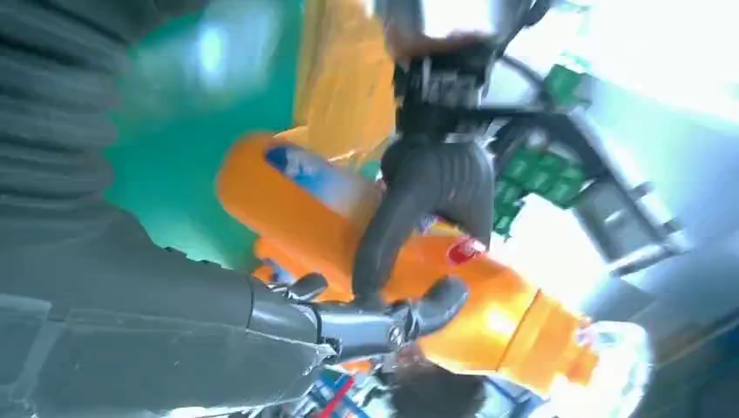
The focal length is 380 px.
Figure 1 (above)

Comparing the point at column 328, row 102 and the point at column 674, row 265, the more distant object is the point at column 674, row 265.
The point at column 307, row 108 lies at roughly 56.9 centimeters from the camera.
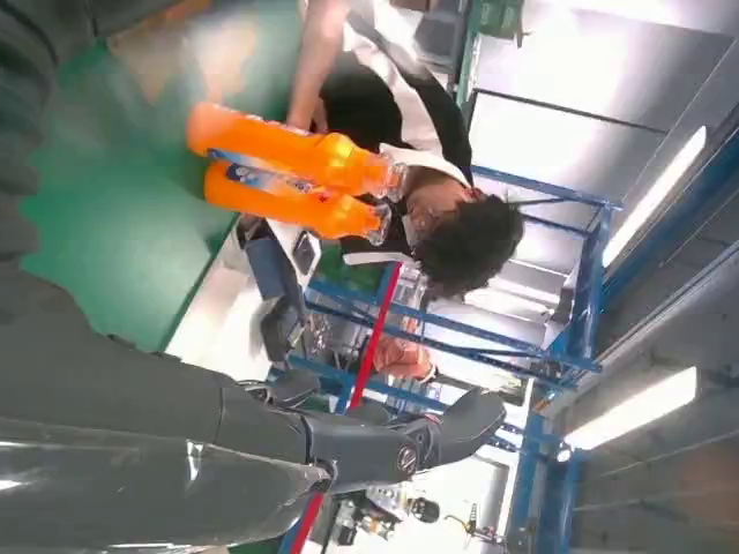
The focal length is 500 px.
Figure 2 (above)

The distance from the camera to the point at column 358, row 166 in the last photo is 68.8 centimeters.
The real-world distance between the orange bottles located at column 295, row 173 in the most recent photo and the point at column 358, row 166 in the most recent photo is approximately 8.7 centimeters.
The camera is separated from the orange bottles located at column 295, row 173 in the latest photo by 68.2 centimeters.
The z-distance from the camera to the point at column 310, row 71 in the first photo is 53.2 centimeters.
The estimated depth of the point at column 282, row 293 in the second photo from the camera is 120.6 centimeters.
